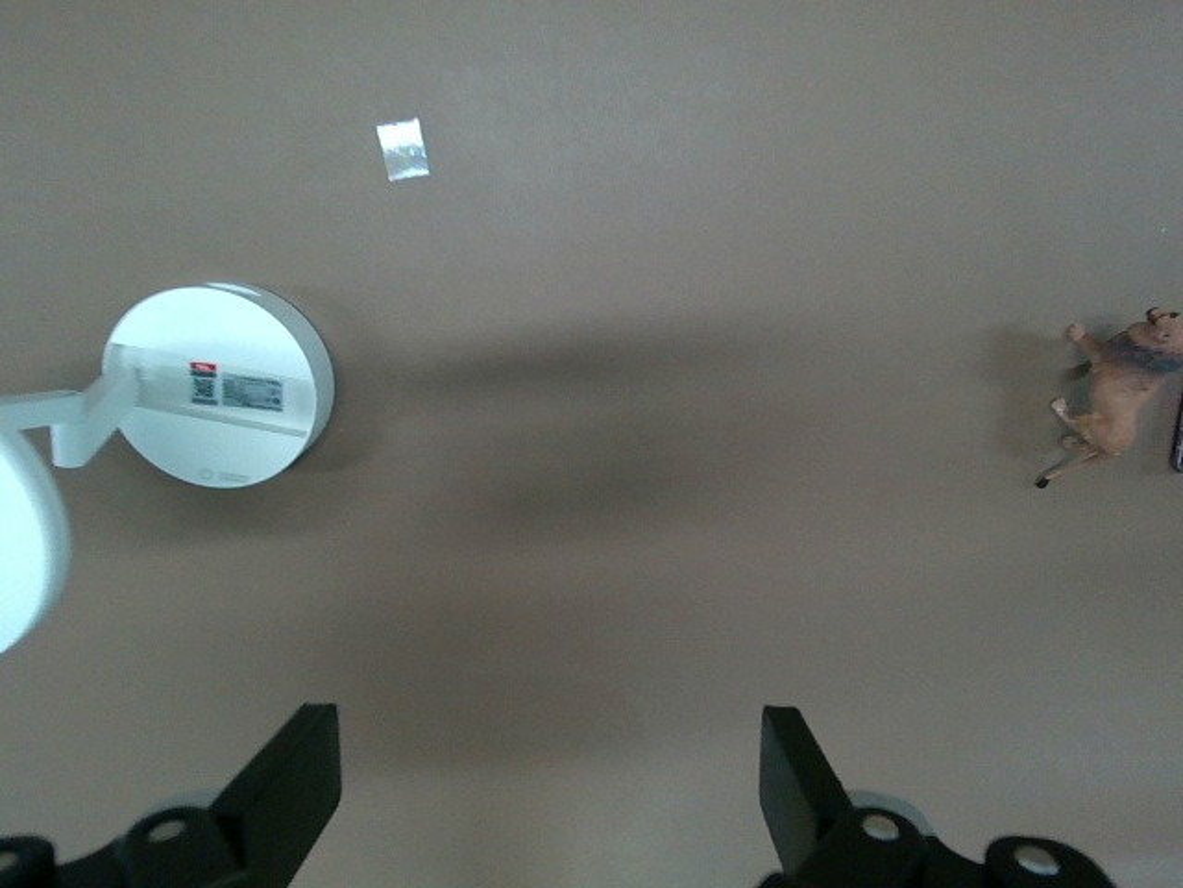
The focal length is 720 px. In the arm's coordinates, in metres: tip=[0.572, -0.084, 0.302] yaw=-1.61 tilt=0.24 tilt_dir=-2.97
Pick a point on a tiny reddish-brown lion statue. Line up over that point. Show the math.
Tiny reddish-brown lion statue: at (1135, 361)
Spot straight below the gripper: (553, 397)
Offset right in the image ≈ 0.339 m
Offset up in the image ≈ 0.022 m
Image right, in the arm's axes = (cos(yaw), sin(yaw)) = (cos(-1.61), sin(-1.61)) = (-0.039, -0.999)
Image up, in the arm's axes = (-sin(yaw), cos(yaw)) = (0.999, -0.039)
Move = offset right · image right + offset up · image up = 0.339 · (-0.039, -0.999) + 0.022 · (0.999, -0.039) = (0.009, -0.340) m
New position = tip + move = (0.572, -0.084) + (0.009, -0.340) = (0.581, -0.424) m
Length of the move = √(0.009² + (-0.340)²) = 0.340 m
Lined up before the move (within 0.02 m)? 0.340 ≥ 0.02, so no
